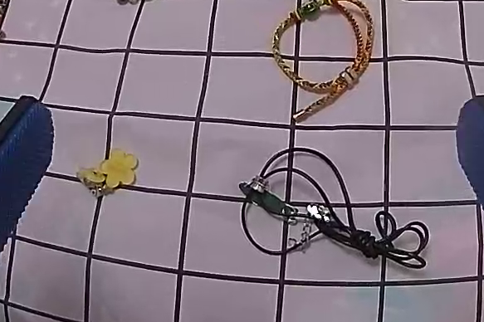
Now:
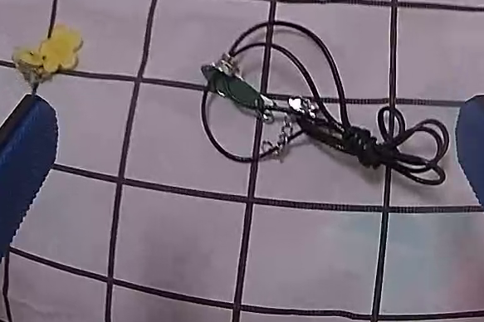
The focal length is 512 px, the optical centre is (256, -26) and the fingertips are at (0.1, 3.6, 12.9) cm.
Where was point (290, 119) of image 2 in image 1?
[310, 222]
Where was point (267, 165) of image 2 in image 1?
[293, 256]
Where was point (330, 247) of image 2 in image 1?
[342, 313]
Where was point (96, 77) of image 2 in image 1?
[152, 191]
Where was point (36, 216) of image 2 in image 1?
[109, 300]
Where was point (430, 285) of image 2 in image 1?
out of view
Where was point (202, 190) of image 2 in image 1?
[244, 276]
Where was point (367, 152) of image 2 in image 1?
[368, 247]
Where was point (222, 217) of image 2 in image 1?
[261, 295]
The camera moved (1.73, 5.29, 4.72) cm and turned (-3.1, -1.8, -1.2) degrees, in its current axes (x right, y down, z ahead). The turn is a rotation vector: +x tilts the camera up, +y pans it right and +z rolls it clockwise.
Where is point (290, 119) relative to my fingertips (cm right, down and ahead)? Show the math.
Match in image 1: (310, 222)
Lens distortion: too large to triangulate
Depth ≈ 17.8 cm
Right of the camera ≈ 1.2 cm
Down from the camera ≈ 5.2 cm
Offset = (right, down, depth) − fingertips = (1.2, 5.2, 17.8) − (0.1, 3.6, 12.9) = (1.1, 1.6, 4.9) cm
Between the fingers? no
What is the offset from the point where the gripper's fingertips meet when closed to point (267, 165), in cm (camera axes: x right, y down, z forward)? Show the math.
Match in image 1: (293, 256)
Lens distortion: too large to triangulate
Depth ≈ 17.0 cm
Right of the camera ≈ 0.4 cm
Down from the camera ≈ 6.7 cm
Offset = (right, down, depth) − fingertips = (0.4, 6.7, 17.0) − (0.1, 3.6, 12.9) = (0.3, 3.1, 4.1) cm
Between the fingers? no
